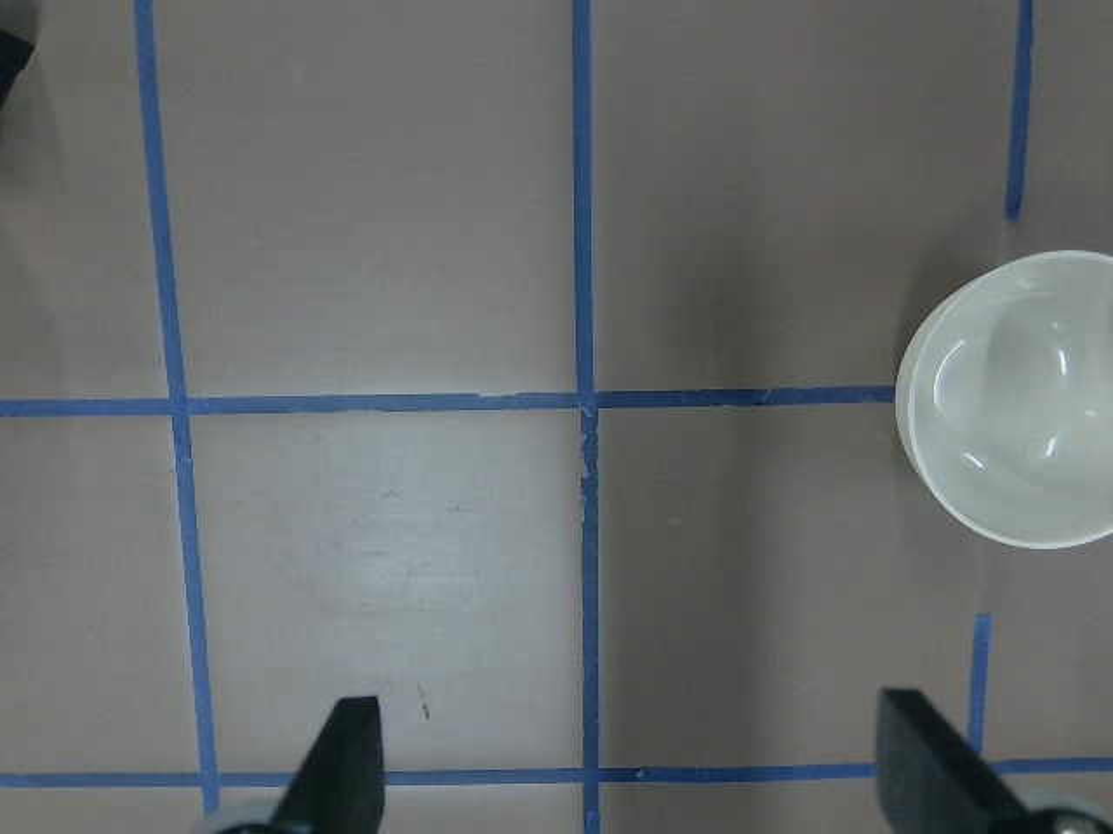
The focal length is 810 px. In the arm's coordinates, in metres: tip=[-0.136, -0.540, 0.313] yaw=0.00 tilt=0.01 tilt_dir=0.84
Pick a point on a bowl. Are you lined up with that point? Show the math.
Bowl: at (1006, 369)
Going straight down, the gripper lands at: (582, 460)
Error right in the image ≈ 0.245 m
Error up in the image ≈ 0.050 m
Image right, in the arm's axes = (cos(yaw), sin(yaw)) = (cos(0.00), sin(0.00)) = (1.000, 0.000)
Image up, in the arm's axes = (-sin(yaw), cos(yaw)) = (0.000, 1.000)
Move = error right × image right + error up × image up = 0.245 × (1.000, 0.000) + 0.050 × (0.000, 1.000) = (0.245, 0.050) m
Goal = tip + move = (-0.136, -0.540) + (0.245, 0.050) = (0.109, -0.490) m
Distance to move = √(0.245² + 0.050²) = 0.250 m
Lined up (within 0.02 m)? 0.250 ≥ 0.02, so no
